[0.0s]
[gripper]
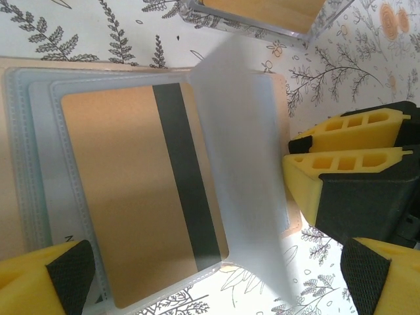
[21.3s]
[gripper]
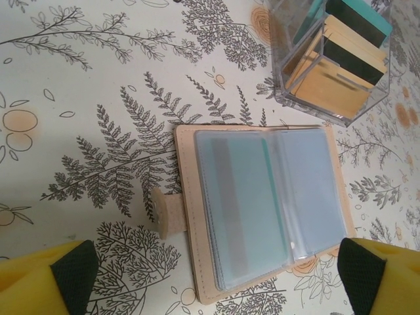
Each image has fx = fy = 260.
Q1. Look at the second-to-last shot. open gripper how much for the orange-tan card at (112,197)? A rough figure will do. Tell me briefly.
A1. Somewhere near 2 inches.

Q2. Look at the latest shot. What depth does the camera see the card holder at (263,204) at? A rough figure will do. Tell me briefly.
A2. Roughly 7 inches.

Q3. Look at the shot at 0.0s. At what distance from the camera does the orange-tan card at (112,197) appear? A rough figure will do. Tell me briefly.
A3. I'd say 4 inches.

